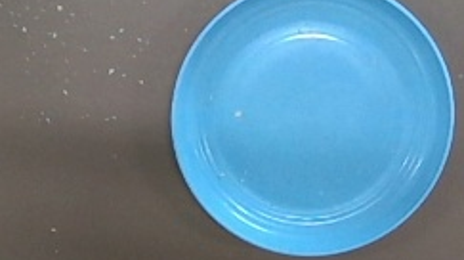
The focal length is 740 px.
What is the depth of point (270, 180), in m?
0.545
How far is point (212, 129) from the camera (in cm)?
53.4
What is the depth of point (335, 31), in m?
0.519
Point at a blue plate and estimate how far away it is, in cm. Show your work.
Position in the image: (312, 117)
Edges: (172, 116), (453, 116)
Size in the image = 453 − 172 = 281 px
True size ≈ 19.8 cm
Depth = focal length × true size ÷ size in the image = 740 × 19.8 ÷ 281 = 52.1 cm
